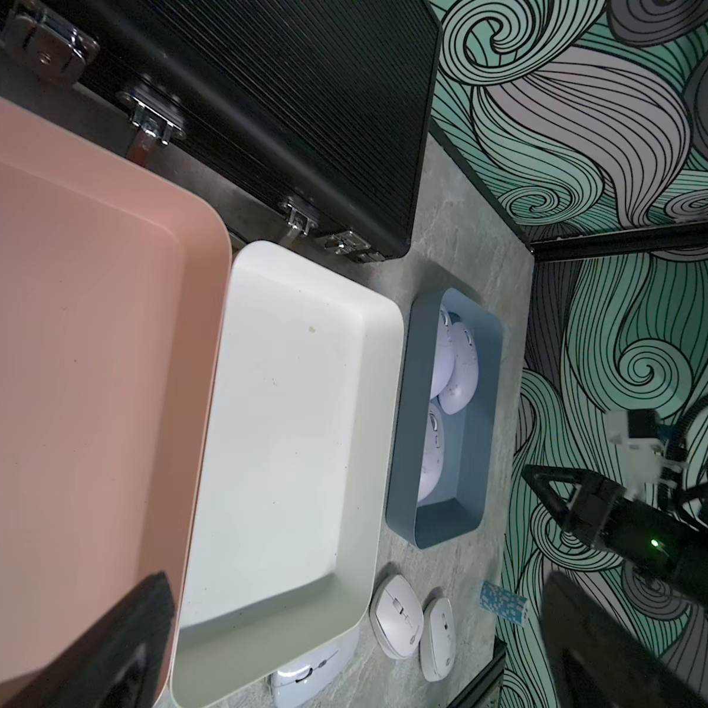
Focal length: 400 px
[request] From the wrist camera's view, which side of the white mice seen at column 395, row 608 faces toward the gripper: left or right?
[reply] left
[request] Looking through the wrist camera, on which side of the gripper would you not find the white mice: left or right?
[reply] left
